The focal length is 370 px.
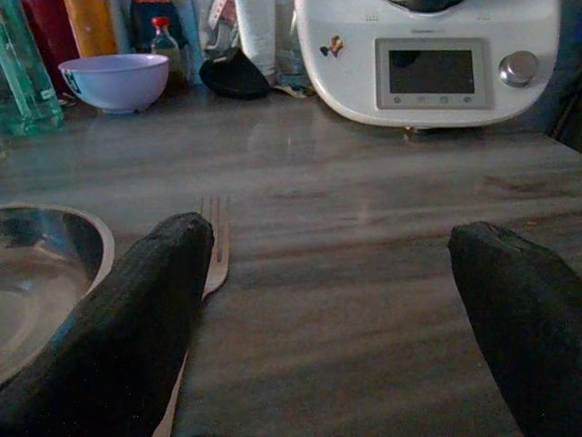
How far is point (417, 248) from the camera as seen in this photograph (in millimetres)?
220

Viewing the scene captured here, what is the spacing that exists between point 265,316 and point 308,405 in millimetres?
49

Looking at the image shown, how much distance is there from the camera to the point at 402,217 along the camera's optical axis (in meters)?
0.254

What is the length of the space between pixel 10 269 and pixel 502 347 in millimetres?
232

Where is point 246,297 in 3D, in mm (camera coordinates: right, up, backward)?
(-23, -43, -188)

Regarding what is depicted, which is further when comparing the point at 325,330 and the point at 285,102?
the point at 285,102

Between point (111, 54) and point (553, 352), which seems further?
point (111, 54)

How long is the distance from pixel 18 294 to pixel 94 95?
358mm

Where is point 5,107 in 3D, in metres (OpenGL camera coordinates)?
(-0.316, 0.115, -0.404)

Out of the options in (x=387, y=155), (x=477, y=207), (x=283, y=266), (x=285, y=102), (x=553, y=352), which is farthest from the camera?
(x=285, y=102)

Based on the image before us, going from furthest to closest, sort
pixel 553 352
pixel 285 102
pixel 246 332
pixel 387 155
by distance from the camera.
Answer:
pixel 285 102 > pixel 387 155 > pixel 246 332 > pixel 553 352

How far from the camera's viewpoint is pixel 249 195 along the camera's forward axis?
0.286m

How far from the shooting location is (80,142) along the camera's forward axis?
1.320ft

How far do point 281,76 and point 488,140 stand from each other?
0.335 meters

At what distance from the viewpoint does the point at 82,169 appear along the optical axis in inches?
13.23

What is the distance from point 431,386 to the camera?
0.142 metres

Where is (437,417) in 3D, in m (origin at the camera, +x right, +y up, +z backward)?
(0.053, -0.074, -0.131)

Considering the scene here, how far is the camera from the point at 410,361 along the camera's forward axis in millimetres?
152

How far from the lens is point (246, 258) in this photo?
0.706 ft

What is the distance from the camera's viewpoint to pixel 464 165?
33.1cm

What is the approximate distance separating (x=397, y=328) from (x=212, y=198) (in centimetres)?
17.0

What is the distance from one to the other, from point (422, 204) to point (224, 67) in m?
0.398

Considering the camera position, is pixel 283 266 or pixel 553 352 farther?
pixel 283 266
